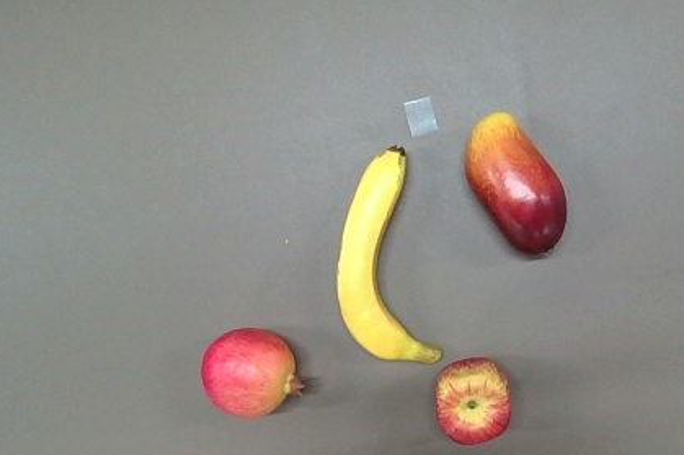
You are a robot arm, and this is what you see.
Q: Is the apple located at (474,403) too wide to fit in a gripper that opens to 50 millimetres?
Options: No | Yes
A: Yes
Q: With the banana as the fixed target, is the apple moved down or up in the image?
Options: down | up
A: up
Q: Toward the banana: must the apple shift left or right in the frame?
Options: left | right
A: left
